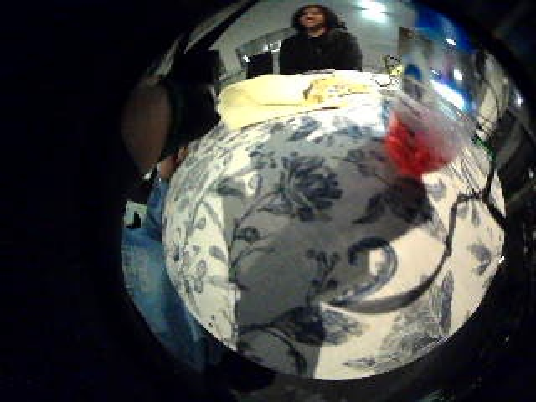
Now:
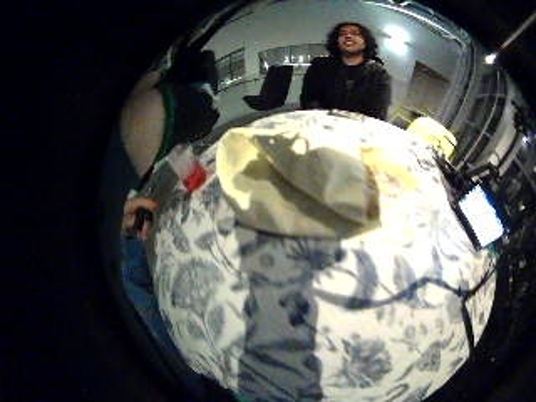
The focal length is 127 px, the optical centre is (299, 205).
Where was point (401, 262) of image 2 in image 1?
[344, 117]
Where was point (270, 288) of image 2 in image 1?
[244, 146]
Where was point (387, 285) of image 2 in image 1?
[332, 128]
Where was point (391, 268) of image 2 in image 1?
[334, 120]
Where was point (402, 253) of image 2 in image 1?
[345, 114]
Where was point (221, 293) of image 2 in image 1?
[214, 164]
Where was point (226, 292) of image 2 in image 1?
[217, 161]
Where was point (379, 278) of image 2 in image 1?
[323, 125]
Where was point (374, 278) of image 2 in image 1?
[318, 125]
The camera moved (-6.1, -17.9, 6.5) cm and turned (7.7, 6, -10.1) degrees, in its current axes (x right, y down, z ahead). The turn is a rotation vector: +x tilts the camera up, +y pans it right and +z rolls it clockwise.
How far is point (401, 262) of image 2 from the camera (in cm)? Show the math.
In image 1: (344, 117)
Lens distortion: too large to triangulate
Estimated depth ≈ 12.8 cm
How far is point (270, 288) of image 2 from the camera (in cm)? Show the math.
In image 1: (244, 146)
Lens distortion: too large to triangulate
Estimated depth ≈ 12.1 cm
